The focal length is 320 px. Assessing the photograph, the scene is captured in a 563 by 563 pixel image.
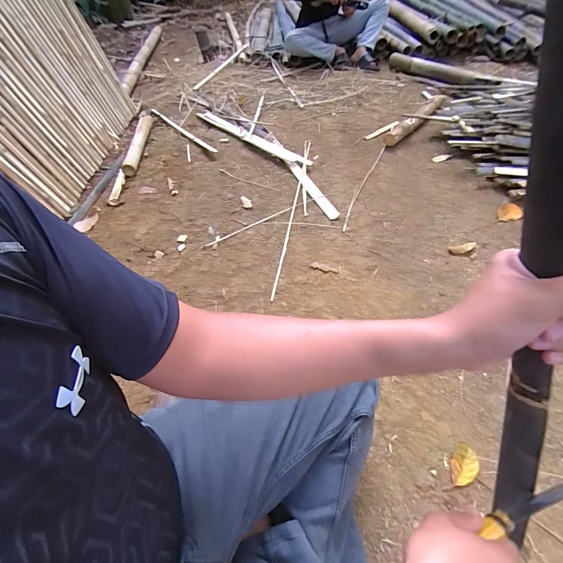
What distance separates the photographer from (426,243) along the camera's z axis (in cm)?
108.9

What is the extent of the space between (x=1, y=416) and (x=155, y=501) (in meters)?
0.209

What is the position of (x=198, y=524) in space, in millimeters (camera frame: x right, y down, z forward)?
(-103, 303, 410)

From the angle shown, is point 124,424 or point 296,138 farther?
point 296,138

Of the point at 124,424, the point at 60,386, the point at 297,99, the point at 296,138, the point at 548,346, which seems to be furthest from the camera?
the point at 297,99

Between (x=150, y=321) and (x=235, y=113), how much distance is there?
71.08 inches

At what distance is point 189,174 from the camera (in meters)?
1.476

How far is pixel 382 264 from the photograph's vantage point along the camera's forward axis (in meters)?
1.033

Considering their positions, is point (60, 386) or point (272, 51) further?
point (272, 51)

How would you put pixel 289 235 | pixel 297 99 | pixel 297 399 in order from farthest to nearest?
pixel 297 99
pixel 289 235
pixel 297 399

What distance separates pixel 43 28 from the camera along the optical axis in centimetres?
145.7

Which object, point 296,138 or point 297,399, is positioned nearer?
point 297,399

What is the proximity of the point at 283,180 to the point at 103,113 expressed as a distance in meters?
1.149

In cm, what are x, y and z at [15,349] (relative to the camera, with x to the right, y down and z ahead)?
(-15.6, 4.0, 19.0)

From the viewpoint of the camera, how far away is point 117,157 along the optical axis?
5.369 ft

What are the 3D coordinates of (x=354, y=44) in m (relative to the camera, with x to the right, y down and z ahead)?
(0.503, -1.647, 2.213)

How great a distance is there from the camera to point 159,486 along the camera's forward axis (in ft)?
1.114

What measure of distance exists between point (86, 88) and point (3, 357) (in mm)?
1998

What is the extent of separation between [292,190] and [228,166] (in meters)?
0.363

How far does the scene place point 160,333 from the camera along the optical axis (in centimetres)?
29.7

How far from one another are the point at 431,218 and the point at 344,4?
1.839 metres

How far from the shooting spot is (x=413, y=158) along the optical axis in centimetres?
143.7

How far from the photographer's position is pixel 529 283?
23.6 cm
